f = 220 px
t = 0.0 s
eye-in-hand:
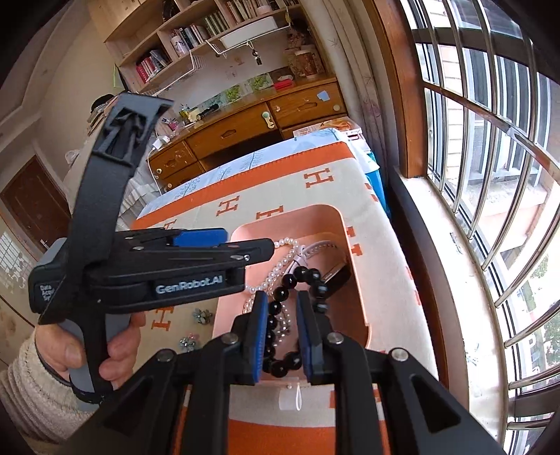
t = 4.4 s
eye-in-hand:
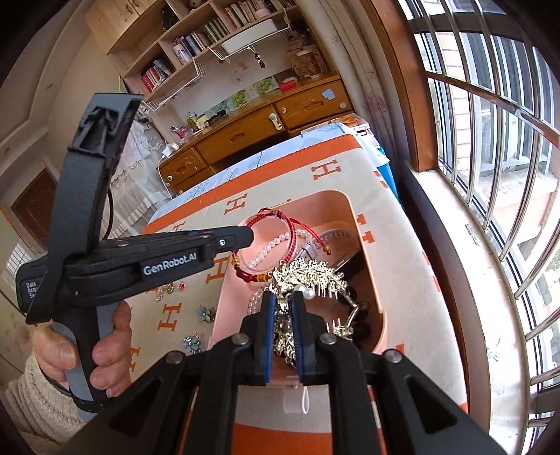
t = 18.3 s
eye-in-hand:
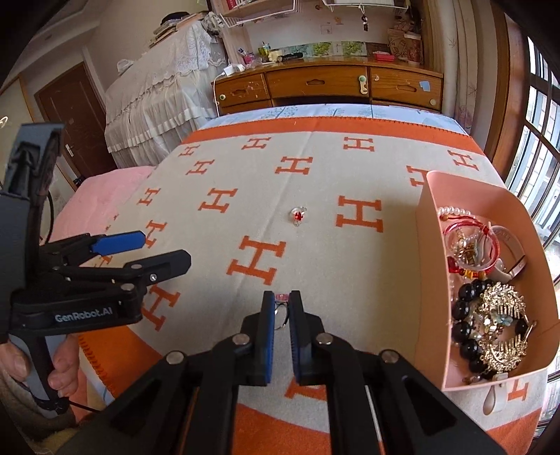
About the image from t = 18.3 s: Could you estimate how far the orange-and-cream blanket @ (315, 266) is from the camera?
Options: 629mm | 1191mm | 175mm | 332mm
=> 175mm
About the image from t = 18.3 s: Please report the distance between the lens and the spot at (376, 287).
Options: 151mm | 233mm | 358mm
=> 151mm
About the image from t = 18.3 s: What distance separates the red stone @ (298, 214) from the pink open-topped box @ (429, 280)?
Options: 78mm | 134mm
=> 134mm
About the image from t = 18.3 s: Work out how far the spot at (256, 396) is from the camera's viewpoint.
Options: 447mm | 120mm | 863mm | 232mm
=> 120mm
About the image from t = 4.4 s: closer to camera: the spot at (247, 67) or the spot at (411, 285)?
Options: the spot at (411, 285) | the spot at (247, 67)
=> the spot at (411, 285)
